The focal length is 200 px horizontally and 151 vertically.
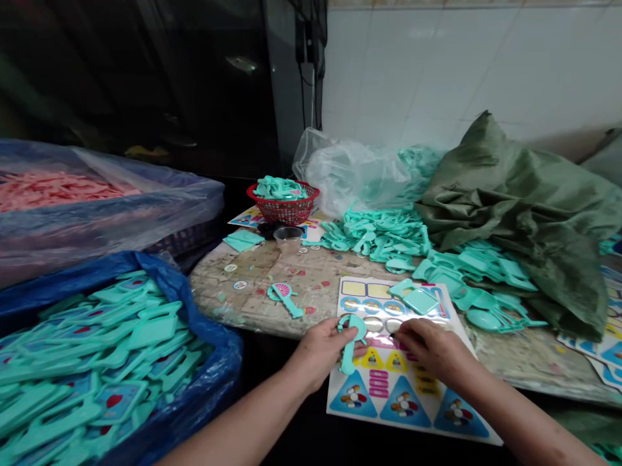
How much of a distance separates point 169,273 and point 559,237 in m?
0.934

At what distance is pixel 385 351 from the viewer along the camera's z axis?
0.291 metres

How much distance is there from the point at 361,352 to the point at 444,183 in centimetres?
64.3

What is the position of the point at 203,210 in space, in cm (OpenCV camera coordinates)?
(-32.2, -9.0, 63.9)

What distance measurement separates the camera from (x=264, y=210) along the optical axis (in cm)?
55.3

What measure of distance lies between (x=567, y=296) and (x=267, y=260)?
0.617 metres

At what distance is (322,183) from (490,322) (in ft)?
1.651

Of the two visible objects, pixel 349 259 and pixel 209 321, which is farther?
pixel 349 259

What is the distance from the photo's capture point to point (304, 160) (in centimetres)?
62.3

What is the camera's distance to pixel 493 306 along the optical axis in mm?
343

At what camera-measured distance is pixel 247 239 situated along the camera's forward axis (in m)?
0.537

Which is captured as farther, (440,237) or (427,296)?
(440,237)

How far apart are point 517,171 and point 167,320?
1.073 metres

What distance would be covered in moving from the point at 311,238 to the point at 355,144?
14.01 inches

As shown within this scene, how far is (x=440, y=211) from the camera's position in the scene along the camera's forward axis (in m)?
0.494

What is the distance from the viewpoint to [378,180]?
0.612 metres

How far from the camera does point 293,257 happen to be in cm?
48.6

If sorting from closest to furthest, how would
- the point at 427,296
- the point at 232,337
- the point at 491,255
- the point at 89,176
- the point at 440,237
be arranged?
the point at 232,337, the point at 427,296, the point at 491,255, the point at 440,237, the point at 89,176

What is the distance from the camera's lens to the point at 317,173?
527 mm

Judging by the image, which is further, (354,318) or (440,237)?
(440,237)

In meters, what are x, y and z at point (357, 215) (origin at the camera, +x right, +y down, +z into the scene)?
(0.134, -0.065, 0.576)

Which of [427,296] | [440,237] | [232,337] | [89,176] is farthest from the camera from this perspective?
[89,176]

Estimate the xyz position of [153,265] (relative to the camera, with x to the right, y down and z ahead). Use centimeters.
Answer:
(-30.1, 8.3, 40.9)
